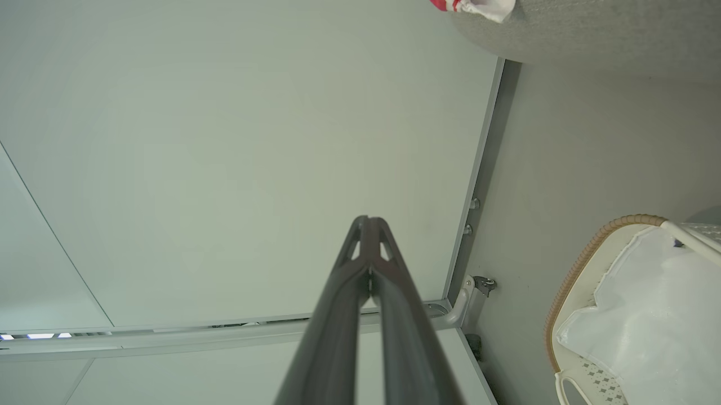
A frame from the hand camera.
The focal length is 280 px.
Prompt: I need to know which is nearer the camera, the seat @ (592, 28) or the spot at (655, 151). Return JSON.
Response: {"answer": "seat @ (592, 28)"}

